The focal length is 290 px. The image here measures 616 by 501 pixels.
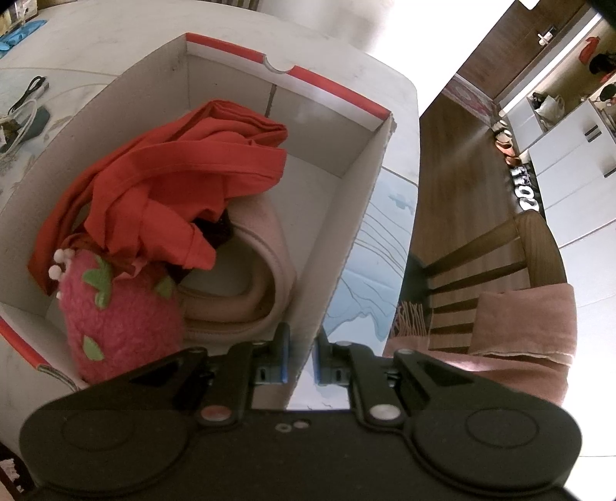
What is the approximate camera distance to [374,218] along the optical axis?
0.978 feet

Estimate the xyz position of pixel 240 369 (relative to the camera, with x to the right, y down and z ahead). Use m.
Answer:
(-0.019, 0.030, 0.075)

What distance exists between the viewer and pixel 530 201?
160.9 centimetres

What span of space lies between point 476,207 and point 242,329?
1.698 metres

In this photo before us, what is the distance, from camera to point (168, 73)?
0.205m

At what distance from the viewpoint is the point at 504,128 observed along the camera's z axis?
183.9 centimetres

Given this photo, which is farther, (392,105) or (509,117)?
(509,117)

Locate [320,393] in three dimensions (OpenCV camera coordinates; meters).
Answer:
(0.011, 0.108, 0.223)

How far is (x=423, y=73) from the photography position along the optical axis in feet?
3.136

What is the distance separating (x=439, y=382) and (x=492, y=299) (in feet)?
1.603

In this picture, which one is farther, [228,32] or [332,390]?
[228,32]

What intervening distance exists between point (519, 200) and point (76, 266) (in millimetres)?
2394

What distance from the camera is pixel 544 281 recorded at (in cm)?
37.4

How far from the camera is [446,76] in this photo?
924 mm

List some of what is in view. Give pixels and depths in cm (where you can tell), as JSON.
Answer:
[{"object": "pink scarf", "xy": [520, 328], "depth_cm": 36.2}, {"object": "wooden chair", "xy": [501, 270], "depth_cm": 48.1}, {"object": "red-and-white cardboard box", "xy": [349, 216]}, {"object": "pink strawberry plush", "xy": [116, 320], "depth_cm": 11.3}, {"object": "crumpled red cloth", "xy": [173, 177]}]

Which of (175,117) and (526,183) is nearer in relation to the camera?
(175,117)

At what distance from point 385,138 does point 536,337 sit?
0.390 m

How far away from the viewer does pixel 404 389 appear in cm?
7.3
